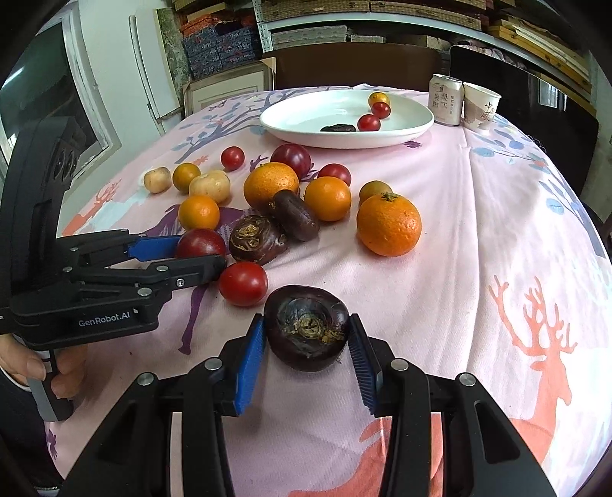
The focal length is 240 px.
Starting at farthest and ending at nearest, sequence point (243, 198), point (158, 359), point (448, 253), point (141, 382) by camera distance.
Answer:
point (243, 198) > point (448, 253) > point (158, 359) > point (141, 382)

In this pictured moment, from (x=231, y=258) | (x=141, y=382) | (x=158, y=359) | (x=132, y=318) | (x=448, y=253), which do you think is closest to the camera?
(x=141, y=382)

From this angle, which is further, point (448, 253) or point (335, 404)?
point (448, 253)

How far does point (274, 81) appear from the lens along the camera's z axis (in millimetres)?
942

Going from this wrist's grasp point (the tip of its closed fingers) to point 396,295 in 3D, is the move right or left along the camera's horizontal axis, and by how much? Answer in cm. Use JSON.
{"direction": "right", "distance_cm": 5.4}

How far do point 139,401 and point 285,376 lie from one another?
81 millimetres

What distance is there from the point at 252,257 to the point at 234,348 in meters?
0.08

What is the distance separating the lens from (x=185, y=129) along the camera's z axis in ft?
1.45

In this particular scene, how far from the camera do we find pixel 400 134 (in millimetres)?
212

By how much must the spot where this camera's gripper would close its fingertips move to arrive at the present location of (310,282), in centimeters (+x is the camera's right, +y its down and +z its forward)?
(0.1, -2.2, 2.6)

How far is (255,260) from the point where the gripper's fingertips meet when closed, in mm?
59

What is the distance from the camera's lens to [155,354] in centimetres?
12.8

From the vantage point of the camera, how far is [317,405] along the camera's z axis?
0.340ft

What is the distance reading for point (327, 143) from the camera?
9.15 inches

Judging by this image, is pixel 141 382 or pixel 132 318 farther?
pixel 132 318

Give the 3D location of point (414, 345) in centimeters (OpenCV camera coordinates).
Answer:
(6.0, 4.7, 11.7)

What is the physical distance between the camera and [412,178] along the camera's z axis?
0.21 m

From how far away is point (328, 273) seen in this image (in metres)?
0.16

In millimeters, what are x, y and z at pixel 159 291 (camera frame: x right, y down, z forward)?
(-75, 16, 102)

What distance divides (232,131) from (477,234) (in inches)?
15.80

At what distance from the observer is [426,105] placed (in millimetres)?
371

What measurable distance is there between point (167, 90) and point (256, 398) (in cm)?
168.1

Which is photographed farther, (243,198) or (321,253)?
(243,198)

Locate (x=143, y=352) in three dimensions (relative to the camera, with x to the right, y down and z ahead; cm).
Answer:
(-11.7, 6.6, 12.9)

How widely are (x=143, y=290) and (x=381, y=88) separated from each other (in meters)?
0.63

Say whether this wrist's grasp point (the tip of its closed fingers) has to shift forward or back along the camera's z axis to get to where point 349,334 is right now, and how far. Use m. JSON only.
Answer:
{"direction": "back", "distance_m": 0.018}

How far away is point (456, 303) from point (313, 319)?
9.3 centimetres
